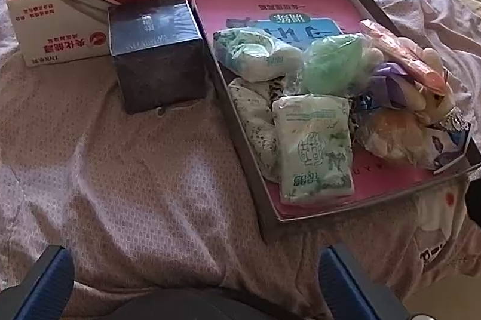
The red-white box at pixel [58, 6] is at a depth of twelve inches.
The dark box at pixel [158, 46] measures three inches across.
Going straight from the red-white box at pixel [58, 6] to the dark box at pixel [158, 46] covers four inches.
